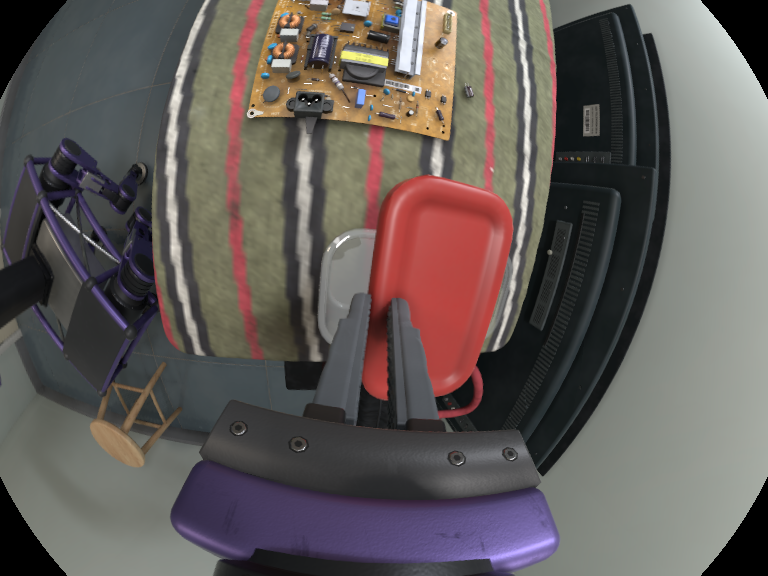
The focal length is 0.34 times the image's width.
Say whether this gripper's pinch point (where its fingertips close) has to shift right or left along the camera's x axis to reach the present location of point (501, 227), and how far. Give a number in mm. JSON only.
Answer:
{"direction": "right", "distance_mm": 85}

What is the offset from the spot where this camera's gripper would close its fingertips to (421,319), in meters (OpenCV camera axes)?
(0.029, 0.009, 0.010)

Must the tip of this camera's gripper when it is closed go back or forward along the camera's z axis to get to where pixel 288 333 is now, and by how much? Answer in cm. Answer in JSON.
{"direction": "forward", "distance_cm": 6.7}

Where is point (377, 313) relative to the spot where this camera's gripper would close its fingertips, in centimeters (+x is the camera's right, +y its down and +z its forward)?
(-0.1, 0.4, -0.4)

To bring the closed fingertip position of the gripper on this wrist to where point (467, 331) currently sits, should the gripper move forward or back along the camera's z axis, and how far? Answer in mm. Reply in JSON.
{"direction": "forward", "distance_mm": 24}

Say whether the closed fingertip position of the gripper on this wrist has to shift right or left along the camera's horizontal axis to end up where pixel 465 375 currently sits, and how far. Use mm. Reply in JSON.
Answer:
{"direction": "right", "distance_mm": 72}

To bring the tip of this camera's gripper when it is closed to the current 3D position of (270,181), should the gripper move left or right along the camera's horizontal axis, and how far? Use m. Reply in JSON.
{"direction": "left", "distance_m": 0.090}

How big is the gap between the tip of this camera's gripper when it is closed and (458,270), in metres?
0.059

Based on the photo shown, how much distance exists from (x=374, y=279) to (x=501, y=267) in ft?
0.306

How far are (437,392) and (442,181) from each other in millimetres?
163

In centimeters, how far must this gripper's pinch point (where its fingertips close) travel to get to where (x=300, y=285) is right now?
9.1

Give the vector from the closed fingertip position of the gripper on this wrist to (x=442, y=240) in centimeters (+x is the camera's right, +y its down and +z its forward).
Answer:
(4.1, -4.3, -0.7)

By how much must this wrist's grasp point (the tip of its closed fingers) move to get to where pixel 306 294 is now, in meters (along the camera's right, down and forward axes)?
(-0.067, -0.007, 0.058)

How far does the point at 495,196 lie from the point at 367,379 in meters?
0.157

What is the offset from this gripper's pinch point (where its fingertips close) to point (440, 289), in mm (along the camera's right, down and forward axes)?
(42, -11, 5)

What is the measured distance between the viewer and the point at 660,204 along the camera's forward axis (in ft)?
1.141

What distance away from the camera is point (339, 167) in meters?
0.197

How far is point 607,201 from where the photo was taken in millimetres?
260

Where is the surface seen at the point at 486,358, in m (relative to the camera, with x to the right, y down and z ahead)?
(0.225, 0.155, 0.521)

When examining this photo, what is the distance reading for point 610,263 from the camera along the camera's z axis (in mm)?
285
